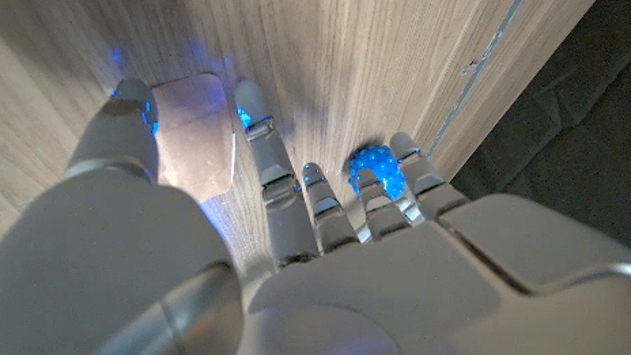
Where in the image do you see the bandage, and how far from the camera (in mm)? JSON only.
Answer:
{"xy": [192, 139], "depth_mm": 175}

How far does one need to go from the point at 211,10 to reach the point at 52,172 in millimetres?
102

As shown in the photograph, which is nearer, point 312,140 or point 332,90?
point 332,90

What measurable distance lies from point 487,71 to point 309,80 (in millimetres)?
312

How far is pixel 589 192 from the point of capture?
25.05 inches

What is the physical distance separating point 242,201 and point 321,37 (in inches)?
5.71

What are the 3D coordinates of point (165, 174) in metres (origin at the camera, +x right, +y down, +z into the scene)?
(-0.093, -0.002, 0.181)

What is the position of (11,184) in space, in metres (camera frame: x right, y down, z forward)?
(-0.137, 0.003, 0.130)

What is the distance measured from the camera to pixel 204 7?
0.13 m

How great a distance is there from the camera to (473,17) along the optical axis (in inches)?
10.90

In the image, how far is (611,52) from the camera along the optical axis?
50.9cm

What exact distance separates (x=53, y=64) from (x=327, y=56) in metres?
0.14

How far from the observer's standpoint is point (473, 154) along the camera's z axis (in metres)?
0.83

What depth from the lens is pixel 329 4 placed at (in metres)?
0.17

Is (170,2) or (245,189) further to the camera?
(245,189)

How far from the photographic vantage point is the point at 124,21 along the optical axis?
0.11 metres

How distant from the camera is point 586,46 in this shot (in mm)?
531

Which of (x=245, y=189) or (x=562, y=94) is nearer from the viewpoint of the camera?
(x=245, y=189)
